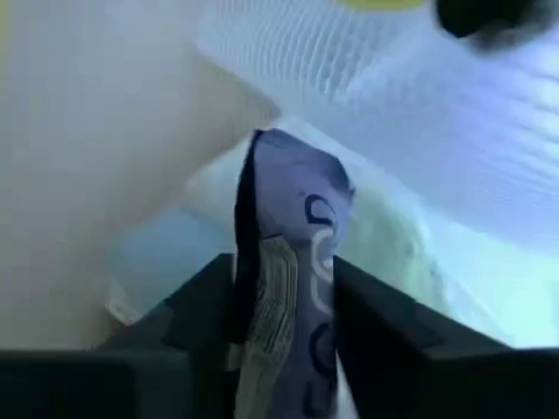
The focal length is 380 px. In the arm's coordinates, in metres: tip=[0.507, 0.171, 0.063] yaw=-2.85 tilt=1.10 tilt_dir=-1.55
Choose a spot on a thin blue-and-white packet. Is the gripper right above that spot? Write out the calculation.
Thin blue-and-white packet: pixel (288, 279)
Where the gripper would land: (290, 275)
Error right in the image ≈ -0.012 m
Error up in the image ≈ -0.013 m
Image right, in the arm's axes = (cos(yaw), sin(yaw)) = (cos(-2.85), sin(-2.85)) = (-0.958, -0.287)
Image up, in the arm's axes = (-sin(yaw), cos(yaw)) = (0.287, -0.958)
Move = error right * image right + error up * image up = -0.012 * (-0.958, -0.287) + (-0.013) * (0.287, -0.958) = (0.008, 0.016) m
New position = tip + move = (0.507, 0.171) + (0.008, 0.016) = (0.515, 0.187) m
Distance to move = sqrt(0.008^2 + 0.016^2) = 0.018 m
Lined up (within 0.02 m)? 0.018 < 0.02, so yes
